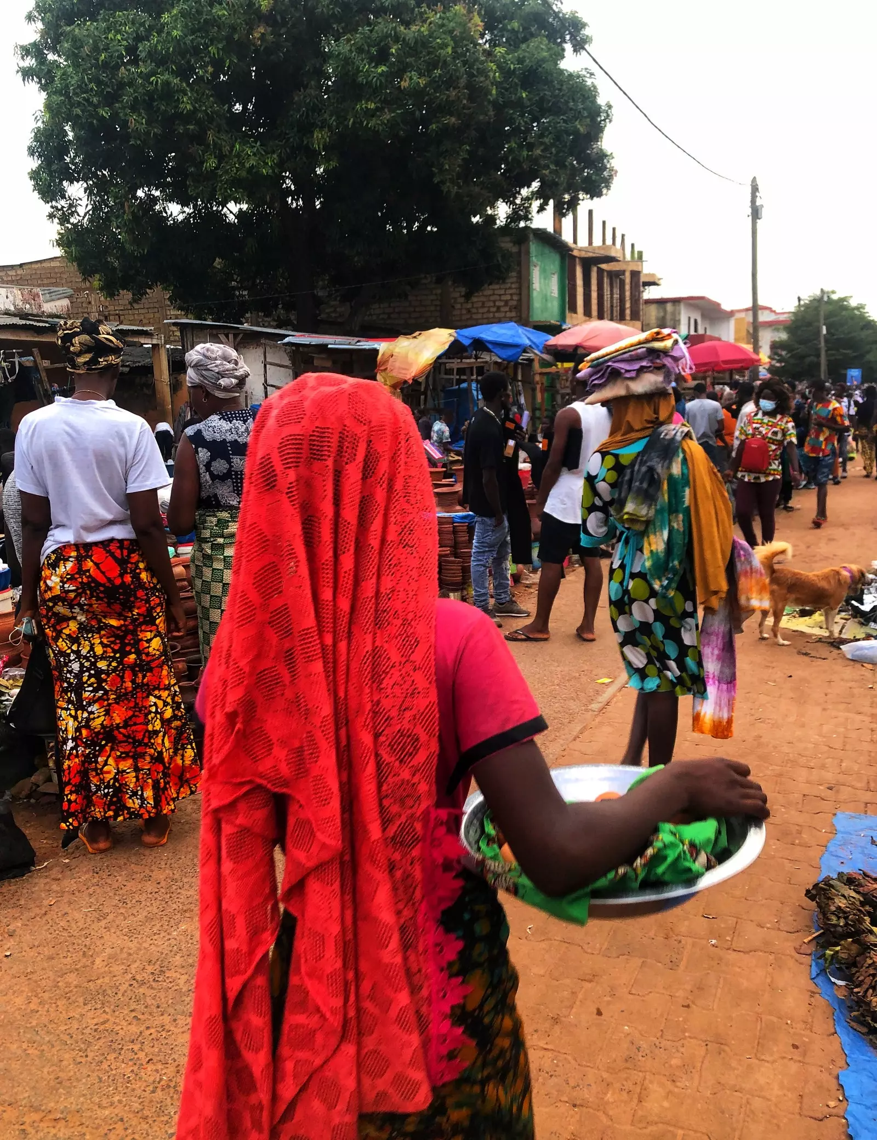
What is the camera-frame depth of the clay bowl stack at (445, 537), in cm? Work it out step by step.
Edge pixels: (445, 514), (446, 554)
Physical size parallel to the image plane ≈ 37.5 cm
Size in pixels = sqrt((446 - 445)^2 + (554 - 514)^2) = 40 px
Focal length ≈ 850 px
Distance from the camera = focal length * physical size / size in pixels = 850 * 37.5 / 40 = 796.9 cm
